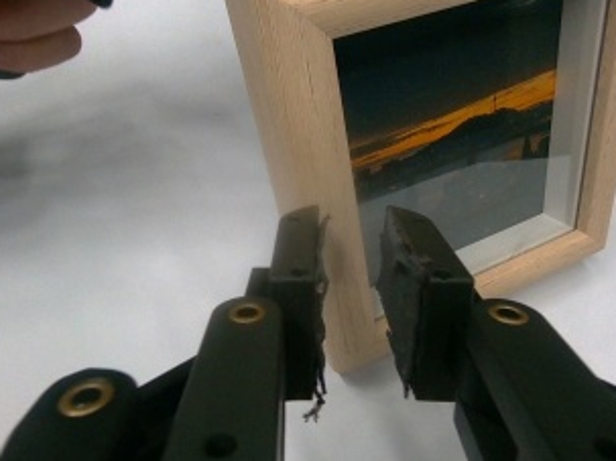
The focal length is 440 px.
> Looking at this photo, what's the depth of point (x=96, y=66)? Roughly is fine. Reply in plain English.
Looking through the camera, point (x=96, y=66) is about 284 mm away.
> What's the z-distance of the photograph near (x=446, y=112) from the camera? Roughly is fine. Reply in plain English.
The photograph near (x=446, y=112) lies at roughly 142 mm from the camera.
> How far away from the viewer does point (x=391, y=110) sit? Roughly is fine. Reply in plain English.
From where the picture was taken, point (x=391, y=110) is about 133 mm away.
> please estimate depth for point (x=45, y=283)
Roughly is fine. Reply in plain English.
The z-distance from the camera to point (x=45, y=283) is 186 mm.
> I'd like the distance from the camera to point (x=112, y=53). Roughly is fine. Reply in plain English.
The depth of point (x=112, y=53) is 293 mm.
> Tell me how far into the scene point (x=33, y=244) sits, measured from the camera. Roughly is fine. Reply in plain English.
The image puts point (x=33, y=244) at a depth of 199 mm.
> How far away from the viewer does point (x=62, y=260) sit? Roughly is fine. Reply in plain English.
Point (x=62, y=260) has a depth from the camera of 193 mm.
